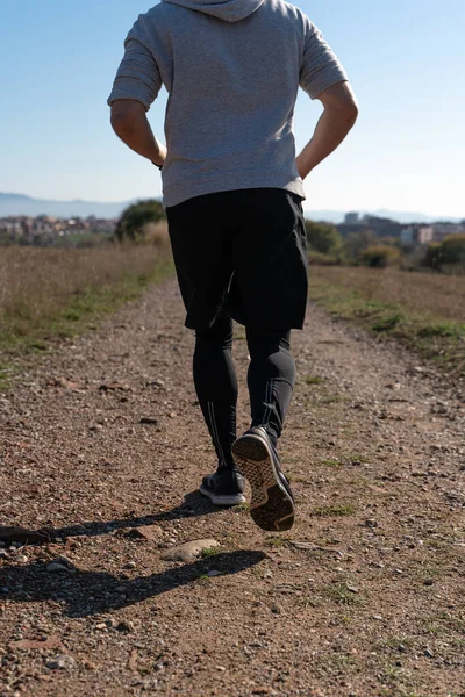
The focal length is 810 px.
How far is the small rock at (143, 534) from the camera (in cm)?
284.8
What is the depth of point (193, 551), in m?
2.674
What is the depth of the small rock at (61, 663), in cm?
191.7
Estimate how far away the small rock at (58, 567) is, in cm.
250.4
